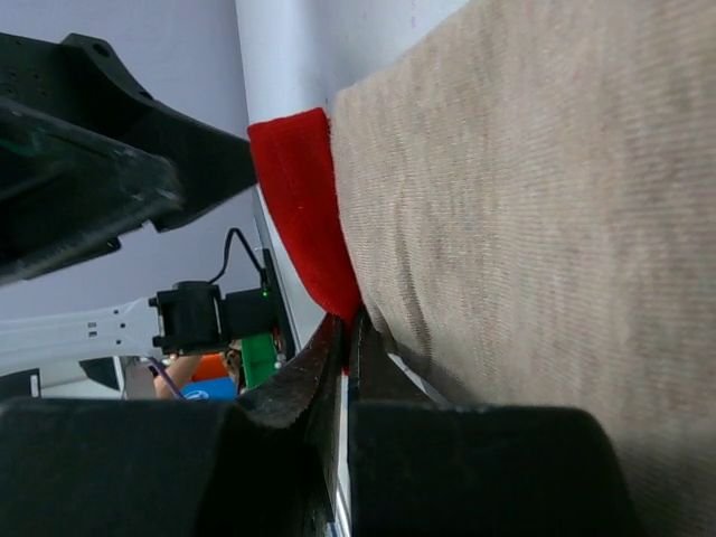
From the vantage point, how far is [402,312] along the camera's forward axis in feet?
0.367

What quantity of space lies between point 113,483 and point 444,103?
78 mm

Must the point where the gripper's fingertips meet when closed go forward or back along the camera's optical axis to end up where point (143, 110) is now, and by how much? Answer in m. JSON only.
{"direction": "forward", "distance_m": 0.052}

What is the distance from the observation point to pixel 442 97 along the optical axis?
8.5 cm

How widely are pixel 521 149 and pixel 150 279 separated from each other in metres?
0.803

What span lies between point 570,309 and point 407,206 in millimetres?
46

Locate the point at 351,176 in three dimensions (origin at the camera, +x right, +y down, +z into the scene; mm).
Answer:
(-4, -25, 123)

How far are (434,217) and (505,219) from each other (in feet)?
0.071

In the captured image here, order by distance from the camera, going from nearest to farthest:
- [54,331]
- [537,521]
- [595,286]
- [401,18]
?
1. [537,521]
2. [595,286]
3. [401,18]
4. [54,331]

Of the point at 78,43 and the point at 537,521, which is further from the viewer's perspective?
the point at 78,43

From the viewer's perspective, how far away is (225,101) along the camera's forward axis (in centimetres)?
68.8

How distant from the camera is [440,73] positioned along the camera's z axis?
83 mm

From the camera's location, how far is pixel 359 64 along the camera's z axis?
0.143m

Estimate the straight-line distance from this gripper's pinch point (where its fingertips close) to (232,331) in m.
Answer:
0.429

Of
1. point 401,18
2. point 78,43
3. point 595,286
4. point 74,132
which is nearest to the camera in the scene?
point 595,286

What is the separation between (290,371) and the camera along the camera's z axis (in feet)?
0.301

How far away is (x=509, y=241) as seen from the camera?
7.4 centimetres

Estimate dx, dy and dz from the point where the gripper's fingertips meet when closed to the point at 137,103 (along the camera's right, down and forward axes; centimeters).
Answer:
(-10.1, -9.3, 5.2)

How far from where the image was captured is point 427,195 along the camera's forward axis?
0.309 ft

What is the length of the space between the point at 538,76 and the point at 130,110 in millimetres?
199

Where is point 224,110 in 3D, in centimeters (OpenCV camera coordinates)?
(-22.7, -24.8, 69.6)

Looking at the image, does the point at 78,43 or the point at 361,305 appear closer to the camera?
the point at 361,305

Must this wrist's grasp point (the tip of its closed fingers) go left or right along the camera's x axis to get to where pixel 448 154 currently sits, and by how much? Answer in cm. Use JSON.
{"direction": "right", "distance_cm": 2.1}

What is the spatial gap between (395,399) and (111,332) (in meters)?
0.506

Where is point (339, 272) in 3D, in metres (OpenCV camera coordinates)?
(-0.009, 0.002, 0.138)

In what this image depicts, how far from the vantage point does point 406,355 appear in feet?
0.388

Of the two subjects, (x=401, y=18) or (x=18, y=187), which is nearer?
(x=401, y=18)
